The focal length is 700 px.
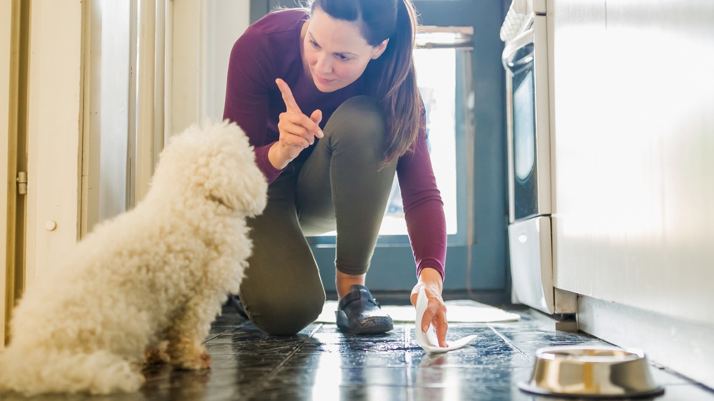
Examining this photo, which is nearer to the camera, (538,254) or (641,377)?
(641,377)

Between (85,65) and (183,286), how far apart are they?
0.84m

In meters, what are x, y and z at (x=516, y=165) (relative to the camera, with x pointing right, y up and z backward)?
(0.58, 0.13, -2.51)

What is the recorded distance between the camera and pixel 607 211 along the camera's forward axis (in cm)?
136

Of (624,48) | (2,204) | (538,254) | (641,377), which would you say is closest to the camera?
(641,377)

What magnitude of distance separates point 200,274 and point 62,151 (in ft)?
2.47

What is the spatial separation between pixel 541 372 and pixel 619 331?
0.60m

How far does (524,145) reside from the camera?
2.30m

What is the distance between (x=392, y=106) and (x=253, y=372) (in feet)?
2.71

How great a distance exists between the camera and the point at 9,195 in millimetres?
1684

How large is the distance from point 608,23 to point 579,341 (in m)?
0.76

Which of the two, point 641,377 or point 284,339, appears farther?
point 284,339

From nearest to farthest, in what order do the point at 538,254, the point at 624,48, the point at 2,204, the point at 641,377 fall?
the point at 641,377 → the point at 624,48 → the point at 2,204 → the point at 538,254

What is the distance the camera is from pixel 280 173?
1886mm

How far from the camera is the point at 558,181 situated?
1.86 metres

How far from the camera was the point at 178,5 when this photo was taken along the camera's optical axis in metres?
2.70

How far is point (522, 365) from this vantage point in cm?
128

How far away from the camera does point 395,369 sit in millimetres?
1234

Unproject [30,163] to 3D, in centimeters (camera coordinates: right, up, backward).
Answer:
(-78, 9, -170)

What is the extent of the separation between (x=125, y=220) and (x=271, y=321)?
2.48 feet

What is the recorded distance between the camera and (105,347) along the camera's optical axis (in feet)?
3.44

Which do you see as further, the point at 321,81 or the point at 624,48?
the point at 321,81

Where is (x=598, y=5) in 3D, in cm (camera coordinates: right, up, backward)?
(50, 41, -142)
